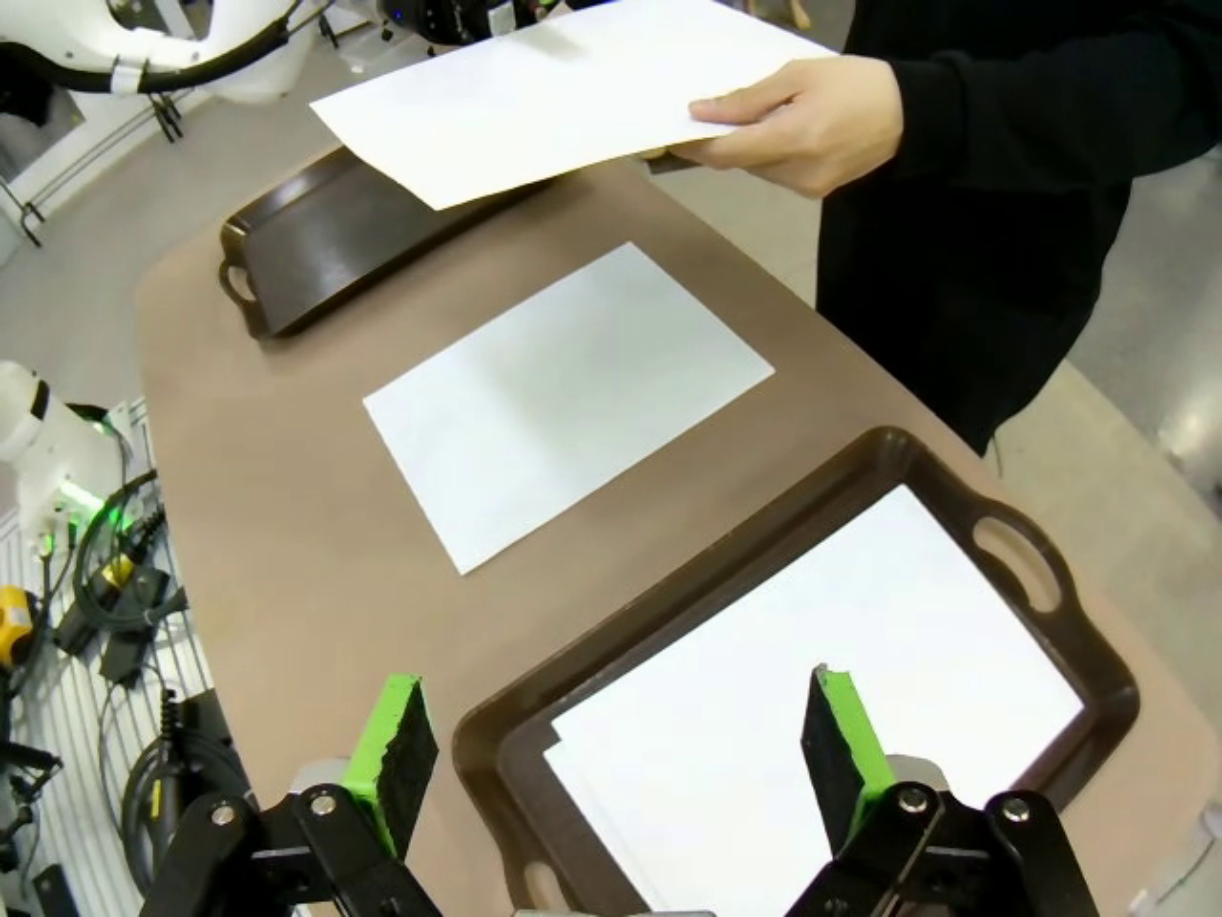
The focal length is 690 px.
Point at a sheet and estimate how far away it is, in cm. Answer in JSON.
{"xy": [510, 425], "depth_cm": 55.8}
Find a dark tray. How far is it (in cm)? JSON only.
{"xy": [503, 740], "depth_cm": 42.7}
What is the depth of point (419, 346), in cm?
61.7
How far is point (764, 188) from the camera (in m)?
2.00
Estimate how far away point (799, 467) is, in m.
0.50
